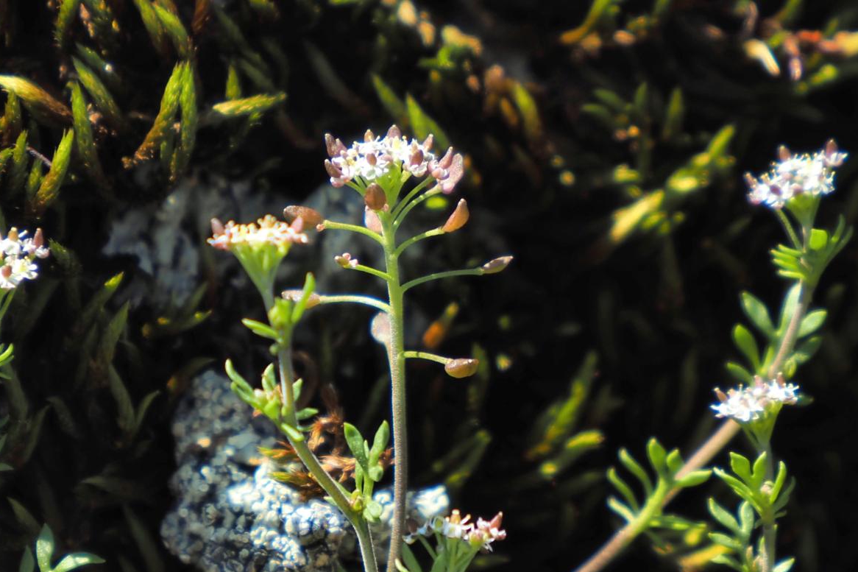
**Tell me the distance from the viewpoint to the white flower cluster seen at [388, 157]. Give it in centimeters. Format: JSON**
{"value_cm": 9.9}

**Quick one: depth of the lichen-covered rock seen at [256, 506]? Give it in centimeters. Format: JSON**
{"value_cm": 11.7}

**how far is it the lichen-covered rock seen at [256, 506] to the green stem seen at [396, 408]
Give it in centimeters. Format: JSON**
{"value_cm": 2.0}

